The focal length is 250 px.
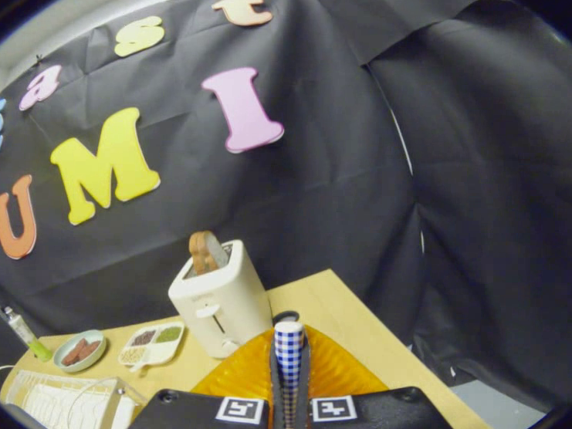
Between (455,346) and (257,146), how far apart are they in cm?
104.6

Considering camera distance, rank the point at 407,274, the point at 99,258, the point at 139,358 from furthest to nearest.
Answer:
the point at 407,274, the point at 99,258, the point at 139,358

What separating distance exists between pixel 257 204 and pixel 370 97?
1.725ft

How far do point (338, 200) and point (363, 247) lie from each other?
0.186m

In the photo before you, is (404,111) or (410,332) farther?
(410,332)

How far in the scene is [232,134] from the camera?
2.077ft

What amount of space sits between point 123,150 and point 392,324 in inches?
44.78

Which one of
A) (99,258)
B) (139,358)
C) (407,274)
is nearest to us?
(139,358)

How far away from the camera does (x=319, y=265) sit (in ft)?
2.353

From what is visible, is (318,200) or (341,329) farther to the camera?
(318,200)

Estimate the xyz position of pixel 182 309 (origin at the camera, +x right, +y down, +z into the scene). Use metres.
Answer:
(-0.157, 0.161, 0.325)

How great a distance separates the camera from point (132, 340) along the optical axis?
42.9cm

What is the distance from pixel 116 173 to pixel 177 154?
0.193m

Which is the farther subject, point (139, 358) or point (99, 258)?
point (99, 258)

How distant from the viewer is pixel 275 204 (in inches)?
26.66

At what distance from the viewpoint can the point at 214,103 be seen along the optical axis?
61.3 centimetres

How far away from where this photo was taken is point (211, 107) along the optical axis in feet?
2.011

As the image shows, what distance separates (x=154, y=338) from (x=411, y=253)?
0.824 metres

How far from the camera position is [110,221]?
58.2 centimetres

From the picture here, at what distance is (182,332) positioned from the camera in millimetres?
442

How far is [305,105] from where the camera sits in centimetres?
65.8

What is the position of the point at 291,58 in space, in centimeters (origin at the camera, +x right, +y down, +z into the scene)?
(1.3, -56.1, 62.2)

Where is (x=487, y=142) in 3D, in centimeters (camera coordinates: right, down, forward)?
(45.1, -20.2, 39.7)
